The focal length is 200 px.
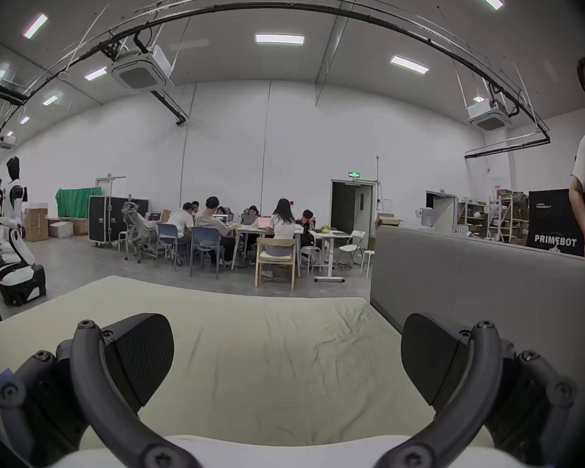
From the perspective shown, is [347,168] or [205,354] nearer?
[205,354]

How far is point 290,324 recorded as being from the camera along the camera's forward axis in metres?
0.992

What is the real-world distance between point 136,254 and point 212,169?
3379 millimetres

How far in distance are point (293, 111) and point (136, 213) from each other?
5.334 m

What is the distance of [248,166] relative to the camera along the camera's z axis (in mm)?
5831

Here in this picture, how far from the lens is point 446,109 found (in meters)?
5.768

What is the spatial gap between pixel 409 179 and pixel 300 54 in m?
5.411

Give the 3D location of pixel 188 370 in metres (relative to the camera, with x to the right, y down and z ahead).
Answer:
(-0.361, 0.493, 0.566)

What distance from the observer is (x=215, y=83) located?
17.748ft

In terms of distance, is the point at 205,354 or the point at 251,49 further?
the point at 251,49

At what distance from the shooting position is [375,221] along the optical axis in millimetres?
6296

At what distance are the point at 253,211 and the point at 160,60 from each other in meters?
3.755

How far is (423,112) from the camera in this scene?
240.70 inches

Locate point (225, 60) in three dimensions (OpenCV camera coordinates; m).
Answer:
(-1.968, -5.112, 4.380)

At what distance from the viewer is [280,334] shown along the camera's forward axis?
889 mm

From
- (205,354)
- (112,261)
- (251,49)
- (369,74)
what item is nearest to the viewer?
(205,354)

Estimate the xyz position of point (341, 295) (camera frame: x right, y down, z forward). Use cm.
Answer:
(66.4, 84.8, 268.3)

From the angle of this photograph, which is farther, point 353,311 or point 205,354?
point 353,311

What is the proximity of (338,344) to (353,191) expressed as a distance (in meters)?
6.959

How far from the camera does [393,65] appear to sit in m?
4.203

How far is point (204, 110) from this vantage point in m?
5.499

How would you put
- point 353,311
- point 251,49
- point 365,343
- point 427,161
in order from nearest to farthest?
point 365,343 → point 353,311 → point 251,49 → point 427,161

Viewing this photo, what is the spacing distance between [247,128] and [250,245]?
3.722 meters
